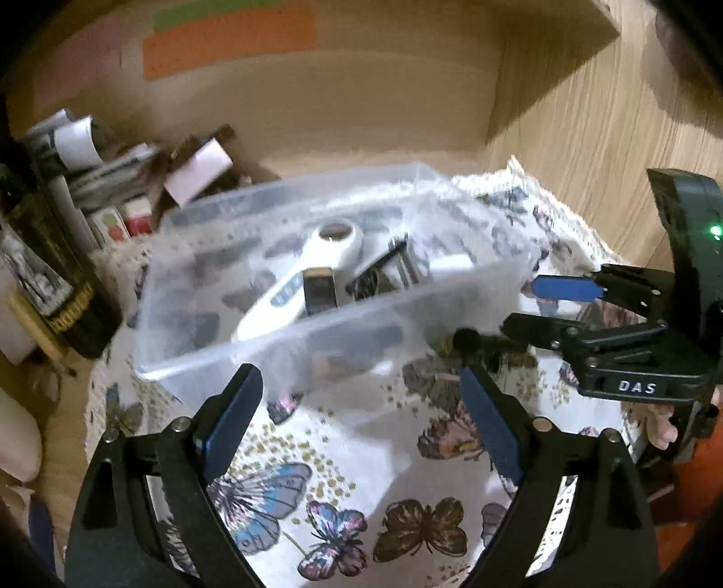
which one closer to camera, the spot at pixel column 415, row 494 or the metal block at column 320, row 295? The spot at pixel column 415, row 494.
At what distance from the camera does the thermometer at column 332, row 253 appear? Around 22 centimeters.
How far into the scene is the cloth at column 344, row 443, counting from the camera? Around 15 centimeters.
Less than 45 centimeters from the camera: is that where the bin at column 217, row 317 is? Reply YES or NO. YES.
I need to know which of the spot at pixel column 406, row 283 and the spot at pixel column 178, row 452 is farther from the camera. The spot at pixel column 406, row 283.
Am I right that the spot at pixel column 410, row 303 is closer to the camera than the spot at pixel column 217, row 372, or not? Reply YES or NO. NO.
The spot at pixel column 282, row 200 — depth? Around 24 centimeters.
